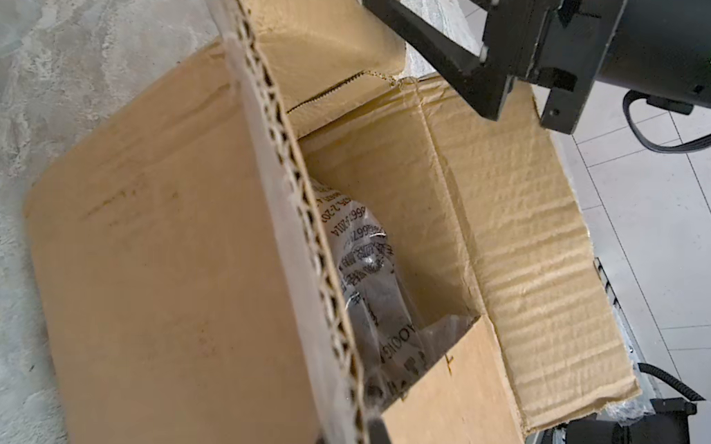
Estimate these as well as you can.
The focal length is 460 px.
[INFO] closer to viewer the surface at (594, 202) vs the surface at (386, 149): The surface at (386, 149)
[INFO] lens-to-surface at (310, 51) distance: 6.6 inches
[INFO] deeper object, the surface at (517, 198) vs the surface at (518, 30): The surface at (517, 198)
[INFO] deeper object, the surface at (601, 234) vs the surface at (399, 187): The surface at (601, 234)
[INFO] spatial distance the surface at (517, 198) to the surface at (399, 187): 2.4 inches
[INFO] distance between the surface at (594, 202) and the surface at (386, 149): 23.3 inches
